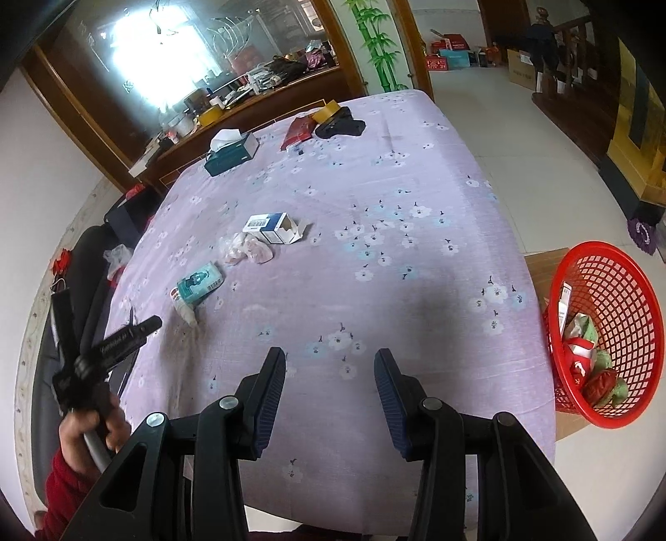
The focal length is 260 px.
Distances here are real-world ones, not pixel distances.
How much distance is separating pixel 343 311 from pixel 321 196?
215 millimetres

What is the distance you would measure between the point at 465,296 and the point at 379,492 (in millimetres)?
208

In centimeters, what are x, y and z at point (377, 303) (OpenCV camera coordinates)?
(5.4, 1.7, 27.4)

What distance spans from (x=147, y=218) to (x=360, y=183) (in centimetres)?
132.1

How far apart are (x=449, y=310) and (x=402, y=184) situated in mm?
213

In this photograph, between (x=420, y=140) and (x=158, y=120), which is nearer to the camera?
(x=420, y=140)

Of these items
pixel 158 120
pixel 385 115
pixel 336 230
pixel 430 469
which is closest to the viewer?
pixel 430 469

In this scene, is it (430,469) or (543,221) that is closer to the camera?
(430,469)

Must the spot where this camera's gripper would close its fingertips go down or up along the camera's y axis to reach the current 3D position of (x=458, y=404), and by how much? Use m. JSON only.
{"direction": "down", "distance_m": 0.067}

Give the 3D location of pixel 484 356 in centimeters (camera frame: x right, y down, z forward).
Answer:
(14.5, 6.4, 19.9)

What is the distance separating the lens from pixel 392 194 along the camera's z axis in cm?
34.7

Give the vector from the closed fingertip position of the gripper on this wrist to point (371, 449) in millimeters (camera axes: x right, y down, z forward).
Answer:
(38, 111, 69)

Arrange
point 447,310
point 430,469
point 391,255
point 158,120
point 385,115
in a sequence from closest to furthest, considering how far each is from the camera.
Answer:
point 430,469
point 447,310
point 391,255
point 385,115
point 158,120

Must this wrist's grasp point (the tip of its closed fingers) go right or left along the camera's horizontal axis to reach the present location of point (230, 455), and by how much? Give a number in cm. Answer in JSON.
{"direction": "left", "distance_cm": 2.9}

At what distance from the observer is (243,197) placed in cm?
50.2

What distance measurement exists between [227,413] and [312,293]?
24.5 centimetres

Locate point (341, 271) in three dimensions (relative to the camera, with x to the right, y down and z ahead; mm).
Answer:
(16, -20, 315)

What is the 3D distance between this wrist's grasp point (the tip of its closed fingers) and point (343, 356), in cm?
13.6

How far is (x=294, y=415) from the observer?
244mm

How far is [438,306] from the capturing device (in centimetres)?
24.4

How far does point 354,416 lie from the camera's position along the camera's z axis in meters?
0.222

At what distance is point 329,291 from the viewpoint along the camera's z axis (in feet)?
1.005

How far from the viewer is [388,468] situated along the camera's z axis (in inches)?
7.14

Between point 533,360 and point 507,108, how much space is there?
265.3 cm

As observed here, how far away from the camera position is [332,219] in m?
0.366

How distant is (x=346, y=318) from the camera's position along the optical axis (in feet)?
0.921

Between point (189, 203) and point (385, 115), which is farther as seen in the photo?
point (189, 203)
